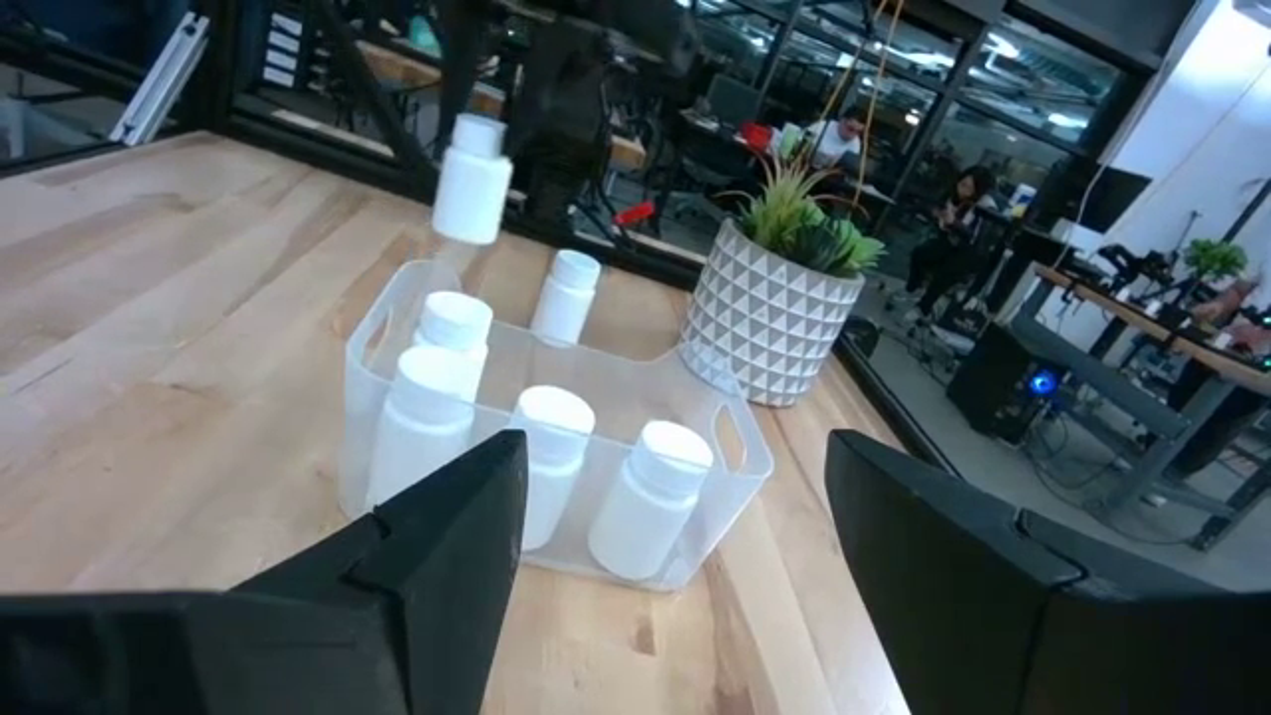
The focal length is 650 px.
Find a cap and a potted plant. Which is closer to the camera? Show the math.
Cap: pixel (457, 318), depth ≈ 28.0 cm
Potted plant: pixel (791, 257), depth ≈ 52.8 cm
Comparison: 28.0 < 52.8
Closer: cap
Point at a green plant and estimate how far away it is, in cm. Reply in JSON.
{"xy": [1216, 259], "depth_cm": 266.2}
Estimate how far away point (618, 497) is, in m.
0.290
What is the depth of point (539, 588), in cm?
29.6
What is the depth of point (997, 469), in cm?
284.6
